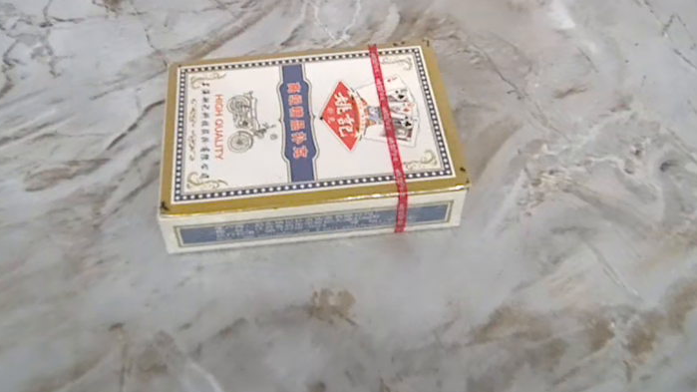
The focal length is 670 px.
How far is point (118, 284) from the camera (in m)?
0.197
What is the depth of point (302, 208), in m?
0.193
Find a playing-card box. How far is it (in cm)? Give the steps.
Location: (304, 145)
Edge pixels: (162, 159), (454, 132)
Apparent size = sqrt((454 - 162)**2 + (159 - 132)**2) = 293 px
Real size ~ 8.9 cm
Depth = focal length * real size / apparent size = 670 * 8.9 / 293 = 20.4 cm
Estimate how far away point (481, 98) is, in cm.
24.1
